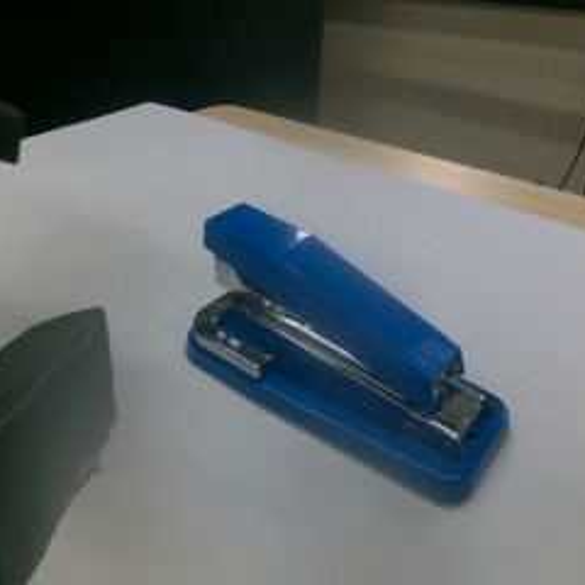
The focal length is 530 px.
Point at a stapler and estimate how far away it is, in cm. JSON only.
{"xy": [347, 342], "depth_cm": 18.7}
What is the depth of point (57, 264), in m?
0.30
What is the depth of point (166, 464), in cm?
18.8
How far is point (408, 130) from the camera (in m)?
1.52
